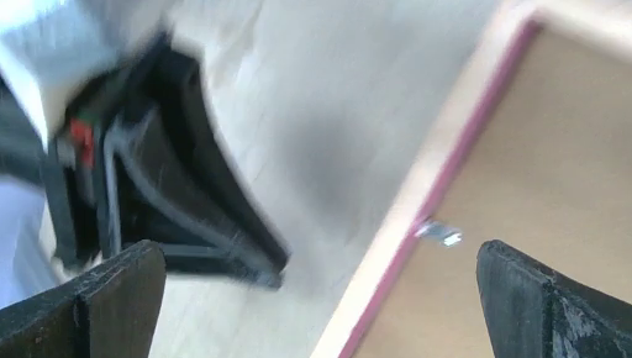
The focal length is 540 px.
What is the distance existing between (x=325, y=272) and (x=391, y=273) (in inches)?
2.29

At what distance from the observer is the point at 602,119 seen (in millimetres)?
212

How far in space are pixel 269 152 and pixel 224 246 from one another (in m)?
0.119

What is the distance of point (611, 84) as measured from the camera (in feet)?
0.692

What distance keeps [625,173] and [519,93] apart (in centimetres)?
5.7

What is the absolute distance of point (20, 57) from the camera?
0.168 meters

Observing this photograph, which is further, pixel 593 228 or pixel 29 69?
pixel 593 228

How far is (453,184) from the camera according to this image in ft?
0.844

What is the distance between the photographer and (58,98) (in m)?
0.182

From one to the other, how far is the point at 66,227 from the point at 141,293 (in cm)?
11.6

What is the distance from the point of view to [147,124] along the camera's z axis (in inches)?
7.70

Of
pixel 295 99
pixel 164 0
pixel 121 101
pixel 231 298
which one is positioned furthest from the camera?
pixel 231 298

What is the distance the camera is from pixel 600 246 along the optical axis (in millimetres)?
209

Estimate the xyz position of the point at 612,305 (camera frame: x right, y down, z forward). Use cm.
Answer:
(5.4, 2.3, 9.4)

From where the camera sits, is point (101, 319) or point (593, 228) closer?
point (101, 319)

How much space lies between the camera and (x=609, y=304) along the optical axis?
9.4 centimetres

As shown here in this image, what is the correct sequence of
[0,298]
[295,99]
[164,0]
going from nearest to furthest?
[164,0] < [295,99] < [0,298]

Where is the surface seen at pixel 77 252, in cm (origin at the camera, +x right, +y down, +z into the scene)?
(-10.5, 3.3, 23.7)

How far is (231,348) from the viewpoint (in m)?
0.375

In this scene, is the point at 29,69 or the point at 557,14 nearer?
the point at 29,69

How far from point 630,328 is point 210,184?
0.193 meters

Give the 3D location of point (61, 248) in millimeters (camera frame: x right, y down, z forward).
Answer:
(-113, 31, 238)

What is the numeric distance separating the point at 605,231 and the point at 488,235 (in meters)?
0.049
